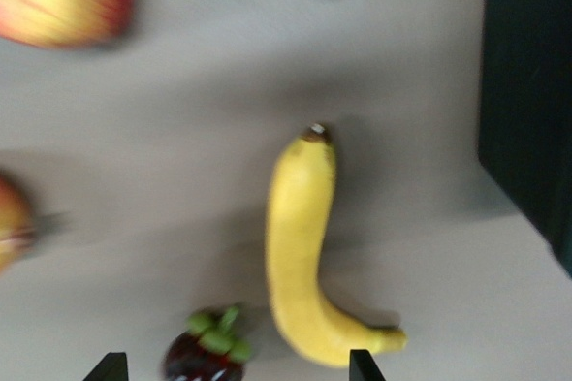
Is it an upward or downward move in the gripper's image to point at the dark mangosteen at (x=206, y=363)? Down
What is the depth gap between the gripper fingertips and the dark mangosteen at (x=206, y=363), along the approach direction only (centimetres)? 9.7 centimeters
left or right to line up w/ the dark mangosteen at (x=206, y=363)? Left
